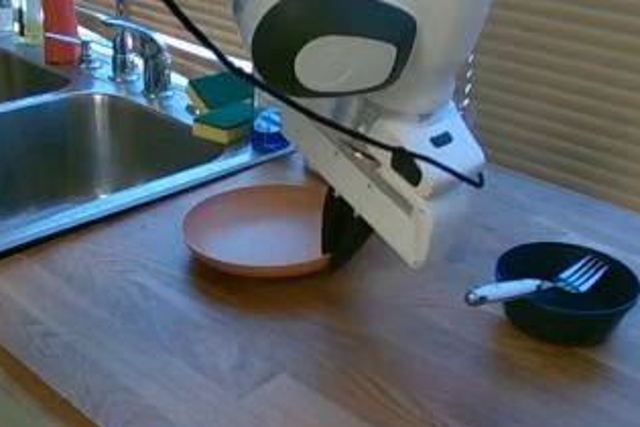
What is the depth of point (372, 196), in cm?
65.2
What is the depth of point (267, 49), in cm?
49.9
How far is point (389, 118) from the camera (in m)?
0.580
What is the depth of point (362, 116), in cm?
59.0
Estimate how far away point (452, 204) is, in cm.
60.3
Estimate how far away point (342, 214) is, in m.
0.707
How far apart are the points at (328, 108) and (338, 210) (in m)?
0.095
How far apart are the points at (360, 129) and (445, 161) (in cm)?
6.8
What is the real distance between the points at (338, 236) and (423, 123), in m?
0.172
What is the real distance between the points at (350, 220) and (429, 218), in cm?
11.5
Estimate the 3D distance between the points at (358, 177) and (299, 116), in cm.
8.3
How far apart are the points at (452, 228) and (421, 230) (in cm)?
2.3
